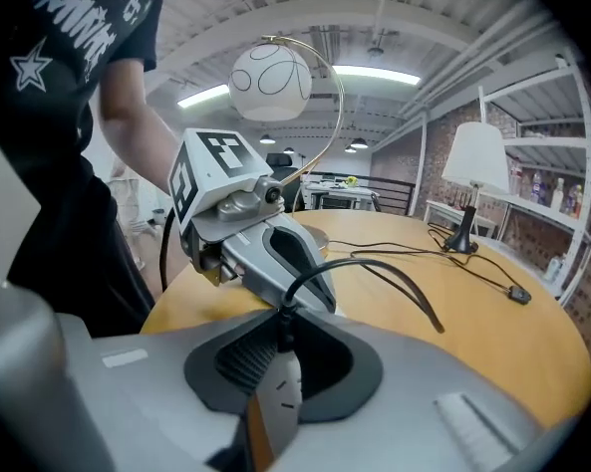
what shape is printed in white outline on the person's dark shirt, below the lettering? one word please star
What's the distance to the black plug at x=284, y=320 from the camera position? 98 millimetres
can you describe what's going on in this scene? a person in dark clothes stands at the left of a wooden table, near a grey gripper device with black and white markers on it. two lamps with white shades are in view, with black cables lying across the tabletop. behind them is a large room with bright ceiling lights, a brick wall and white shelves.
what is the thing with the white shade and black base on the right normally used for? it's normally used to light up a room or desk.
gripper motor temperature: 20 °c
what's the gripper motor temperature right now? the gripper motor is at 20 °c.
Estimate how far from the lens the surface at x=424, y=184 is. 2291 millimetres
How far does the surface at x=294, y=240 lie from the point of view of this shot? 145 millimetres
